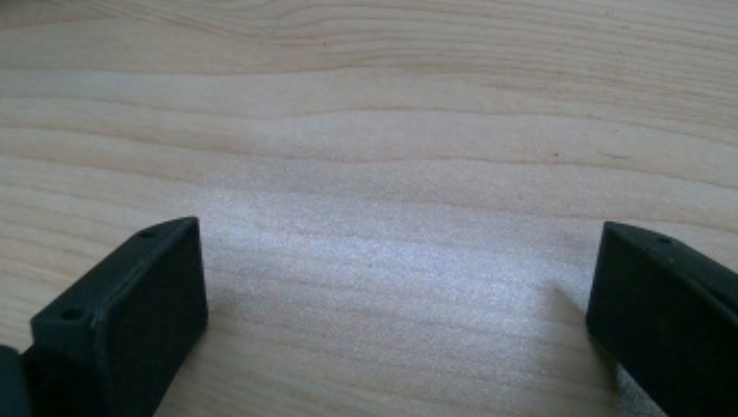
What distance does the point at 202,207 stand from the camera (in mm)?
113

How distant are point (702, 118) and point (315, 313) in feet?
0.382

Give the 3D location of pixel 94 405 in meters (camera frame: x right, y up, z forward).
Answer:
(-0.035, -0.025, 0.059)

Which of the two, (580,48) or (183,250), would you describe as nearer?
(183,250)

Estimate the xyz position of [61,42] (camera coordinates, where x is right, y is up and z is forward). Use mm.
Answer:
(-92, 50, 137)

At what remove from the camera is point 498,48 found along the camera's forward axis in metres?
0.140

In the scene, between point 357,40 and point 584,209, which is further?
point 357,40

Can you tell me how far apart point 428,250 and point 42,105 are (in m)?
0.111

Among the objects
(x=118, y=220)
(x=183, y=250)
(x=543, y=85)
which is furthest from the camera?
(x=543, y=85)

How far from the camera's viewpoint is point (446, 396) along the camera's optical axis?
95 millimetres

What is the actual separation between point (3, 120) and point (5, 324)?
58 mm

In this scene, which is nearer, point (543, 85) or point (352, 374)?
point (352, 374)

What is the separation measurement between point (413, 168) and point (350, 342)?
0.046m

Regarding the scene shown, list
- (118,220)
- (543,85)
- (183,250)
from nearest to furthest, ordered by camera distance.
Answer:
1. (183,250)
2. (118,220)
3. (543,85)

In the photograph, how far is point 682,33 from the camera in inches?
5.74

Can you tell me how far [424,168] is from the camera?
0.120m

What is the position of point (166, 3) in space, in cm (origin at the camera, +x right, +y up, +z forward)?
(-6.4, 6.5, 14.6)

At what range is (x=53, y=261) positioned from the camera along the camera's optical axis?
10.5 cm

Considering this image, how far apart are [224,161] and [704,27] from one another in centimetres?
14.9

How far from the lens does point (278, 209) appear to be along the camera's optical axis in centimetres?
11.3

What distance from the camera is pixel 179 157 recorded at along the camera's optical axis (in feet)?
0.392

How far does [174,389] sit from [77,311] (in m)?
0.041

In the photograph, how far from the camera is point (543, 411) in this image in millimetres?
94
